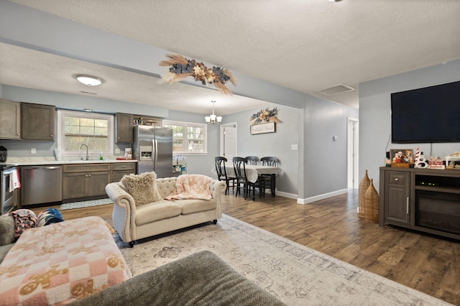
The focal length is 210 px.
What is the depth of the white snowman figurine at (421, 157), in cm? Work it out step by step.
Opposite edges: (418, 147), (418, 168)
Physical span: about 28.8 cm
Span in the image = 168 - 147 = 21 px
Distance from the camera = focal length * physical span / span in the image = 210 * 28.8 / 21 = 288.0 cm
